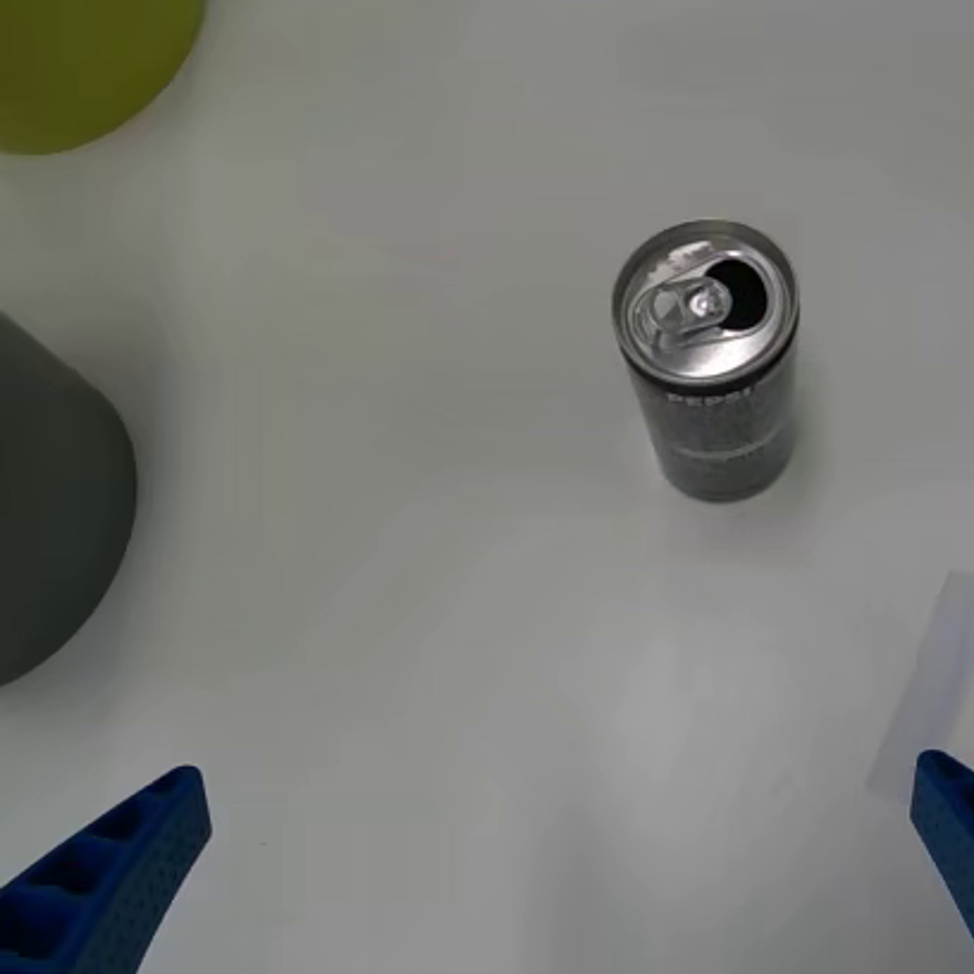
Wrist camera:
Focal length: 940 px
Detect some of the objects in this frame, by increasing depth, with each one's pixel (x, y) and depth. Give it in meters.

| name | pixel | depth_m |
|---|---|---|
| silver soda can | [707, 313] | 0.262 |
| dark gray cup | [68, 466] | 0.365 |

